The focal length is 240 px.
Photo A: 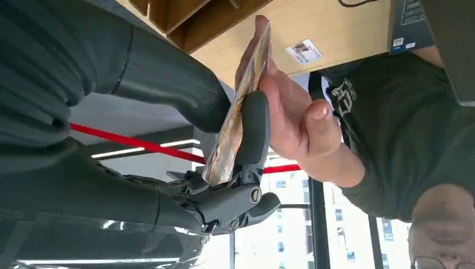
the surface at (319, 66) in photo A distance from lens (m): 0.6
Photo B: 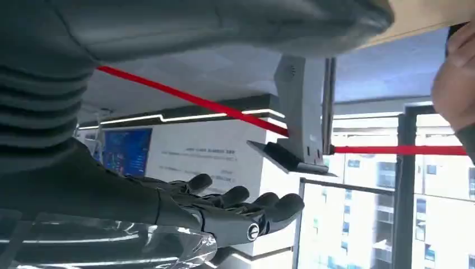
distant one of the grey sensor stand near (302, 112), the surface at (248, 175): surface at (248, 175)
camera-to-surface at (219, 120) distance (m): 3.8
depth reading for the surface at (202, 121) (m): 4.1
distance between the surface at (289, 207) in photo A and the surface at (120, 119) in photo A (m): 2.6
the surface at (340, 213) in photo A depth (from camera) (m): 3.1
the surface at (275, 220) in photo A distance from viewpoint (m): 3.5
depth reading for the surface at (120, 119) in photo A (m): 3.1
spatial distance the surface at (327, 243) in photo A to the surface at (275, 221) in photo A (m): 0.8
